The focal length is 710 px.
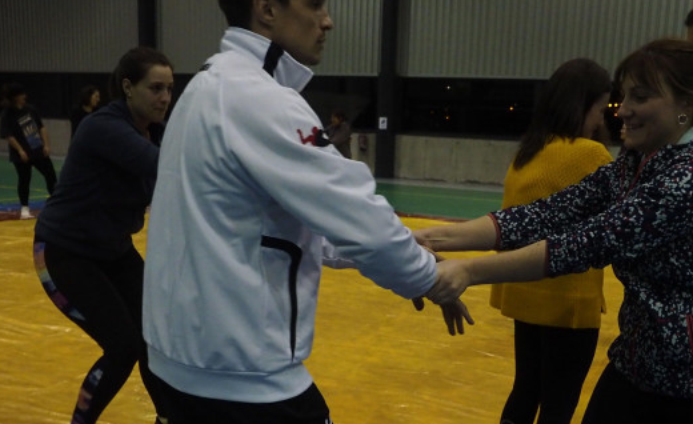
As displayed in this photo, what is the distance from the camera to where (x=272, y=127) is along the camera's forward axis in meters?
1.51

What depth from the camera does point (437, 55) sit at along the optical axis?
54.4ft

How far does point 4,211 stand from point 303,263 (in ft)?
32.5

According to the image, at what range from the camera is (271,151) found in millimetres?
1511

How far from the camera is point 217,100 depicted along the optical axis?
1.56 metres

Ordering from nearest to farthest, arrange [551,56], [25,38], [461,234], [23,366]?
[461,234] < [23,366] < [551,56] < [25,38]

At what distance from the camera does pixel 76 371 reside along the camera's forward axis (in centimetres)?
447

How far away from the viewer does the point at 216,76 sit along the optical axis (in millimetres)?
1607

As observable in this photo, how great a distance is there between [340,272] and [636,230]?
18.4 feet

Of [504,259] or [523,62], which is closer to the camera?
[504,259]

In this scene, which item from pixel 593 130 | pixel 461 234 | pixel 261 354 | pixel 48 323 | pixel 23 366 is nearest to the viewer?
pixel 261 354

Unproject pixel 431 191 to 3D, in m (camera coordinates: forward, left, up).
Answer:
(14.88, -1.80, 0.44)

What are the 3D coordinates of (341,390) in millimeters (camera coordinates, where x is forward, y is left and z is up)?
(4134, 25, -1044)

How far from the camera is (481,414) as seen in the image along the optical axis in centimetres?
381

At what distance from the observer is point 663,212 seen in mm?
1597

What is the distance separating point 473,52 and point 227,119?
15368mm

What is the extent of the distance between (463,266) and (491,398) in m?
2.46

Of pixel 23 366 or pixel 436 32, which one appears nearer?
pixel 23 366

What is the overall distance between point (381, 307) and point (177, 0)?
627 inches

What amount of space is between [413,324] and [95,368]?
109 inches

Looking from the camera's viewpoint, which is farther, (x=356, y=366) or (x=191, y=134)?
(x=356, y=366)

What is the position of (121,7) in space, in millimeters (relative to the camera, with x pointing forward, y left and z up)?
(20635, 6290, 5753)

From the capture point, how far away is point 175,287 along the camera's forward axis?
1641 millimetres
